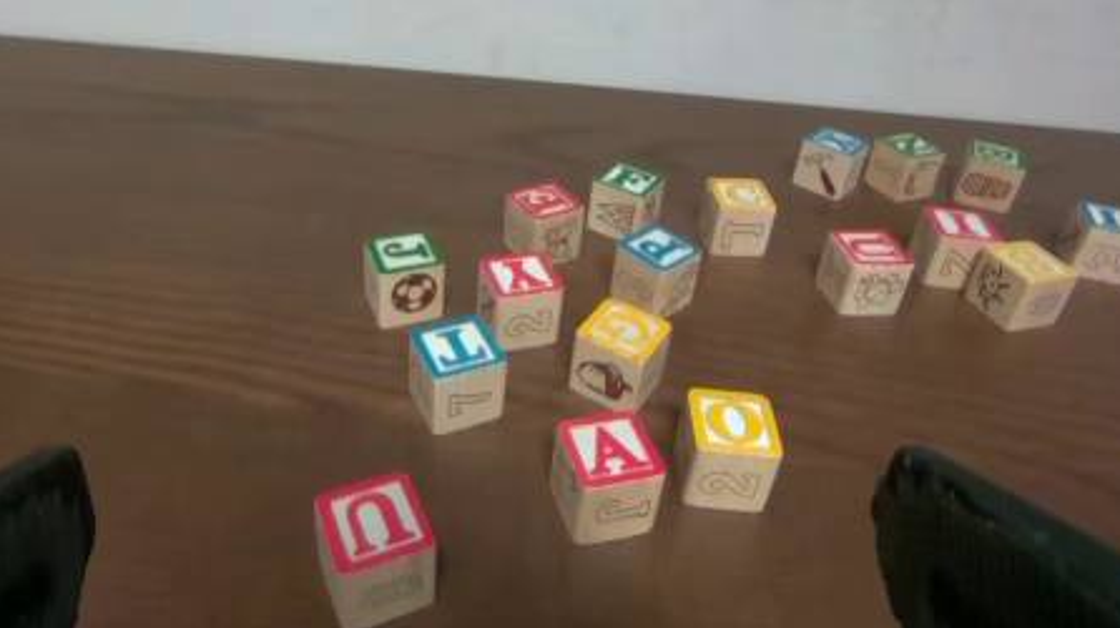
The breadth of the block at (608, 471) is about 0.04 metres.
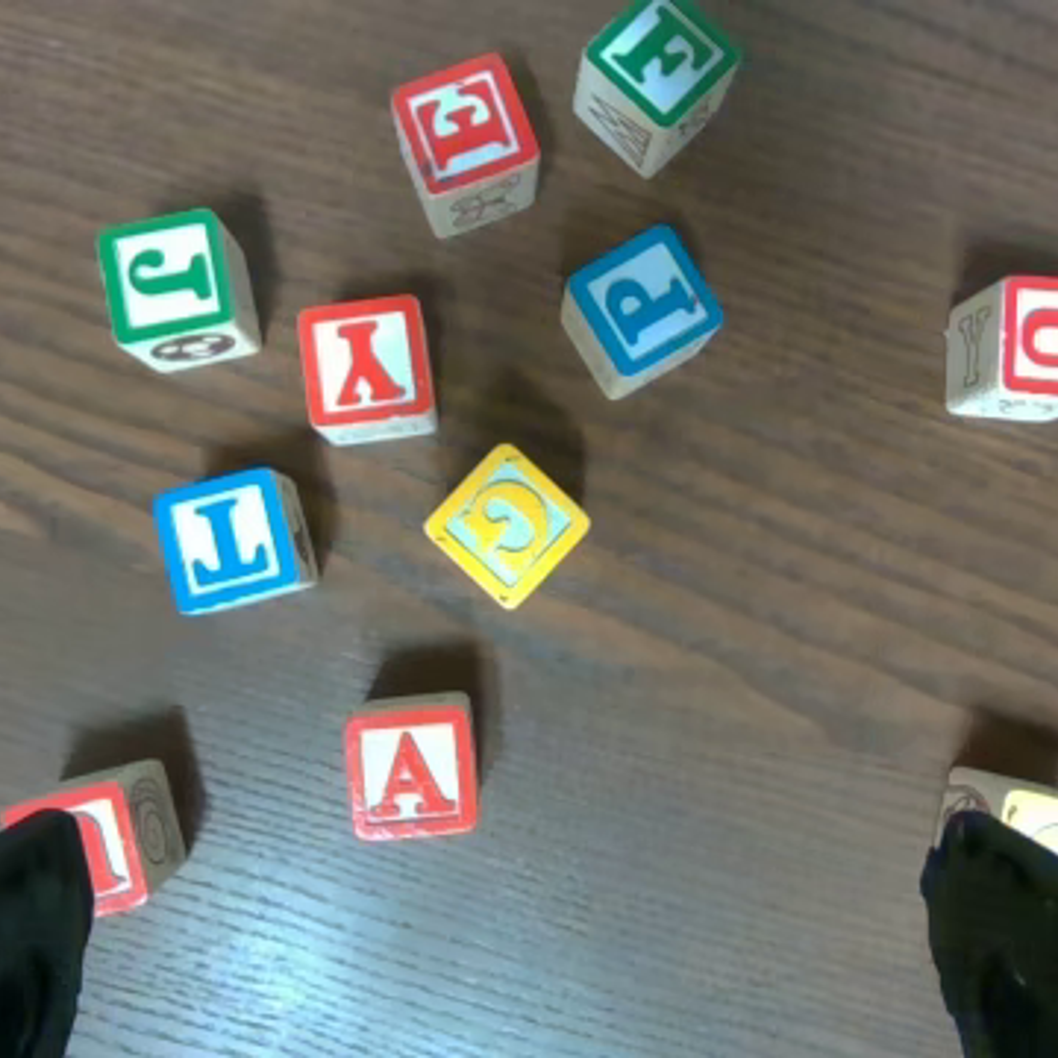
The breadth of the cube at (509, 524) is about 0.03 metres.
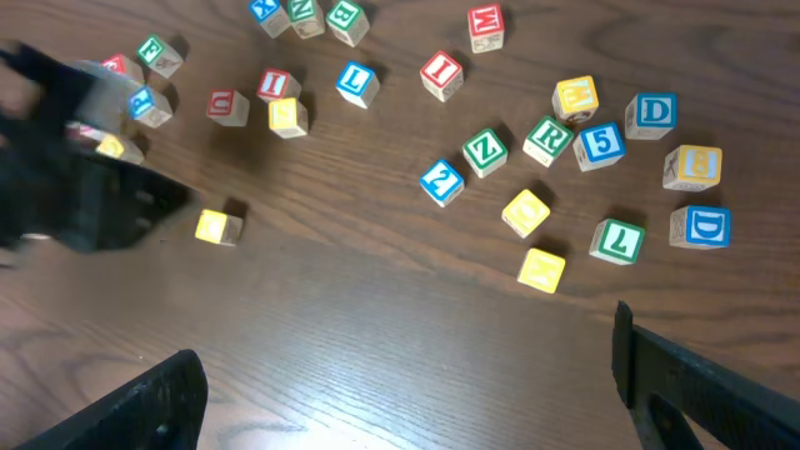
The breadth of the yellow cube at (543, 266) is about 0.03 metres.
